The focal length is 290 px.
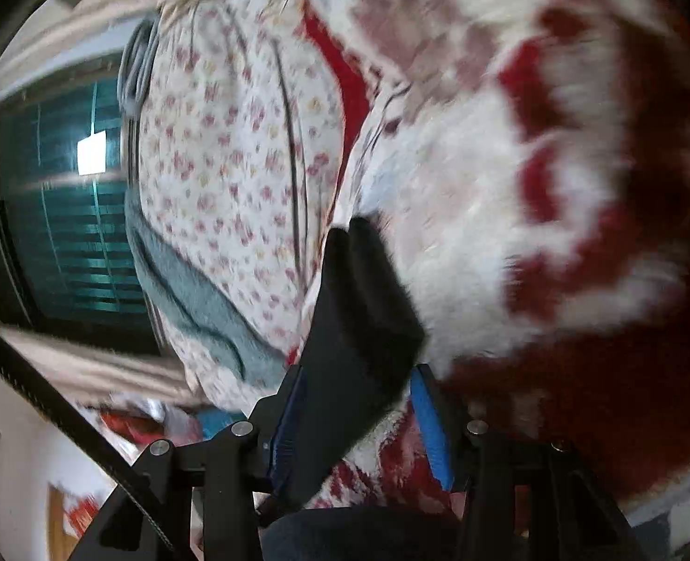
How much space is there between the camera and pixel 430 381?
3.76 inches

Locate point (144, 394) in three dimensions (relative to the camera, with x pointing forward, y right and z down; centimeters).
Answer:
(109.9, -101.3, 54.5)

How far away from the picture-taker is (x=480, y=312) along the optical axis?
3.40 inches

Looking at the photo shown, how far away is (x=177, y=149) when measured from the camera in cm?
52.3

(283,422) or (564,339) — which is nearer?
(564,339)

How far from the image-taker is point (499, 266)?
0.263 feet

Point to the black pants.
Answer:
(356, 323)

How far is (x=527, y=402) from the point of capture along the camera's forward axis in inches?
2.66

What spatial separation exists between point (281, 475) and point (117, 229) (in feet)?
5.14

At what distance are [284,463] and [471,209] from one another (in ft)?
0.35

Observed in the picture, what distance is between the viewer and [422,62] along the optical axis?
0.461 ft

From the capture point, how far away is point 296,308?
646mm

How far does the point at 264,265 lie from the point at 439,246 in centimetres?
54.7

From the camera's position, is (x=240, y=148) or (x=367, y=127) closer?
(x=367, y=127)

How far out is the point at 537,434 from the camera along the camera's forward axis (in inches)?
2.45

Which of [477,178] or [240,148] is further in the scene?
[240,148]

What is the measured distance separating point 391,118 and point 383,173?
0.192ft

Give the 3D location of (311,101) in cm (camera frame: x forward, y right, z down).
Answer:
(40.8, -5.8, -29.6)
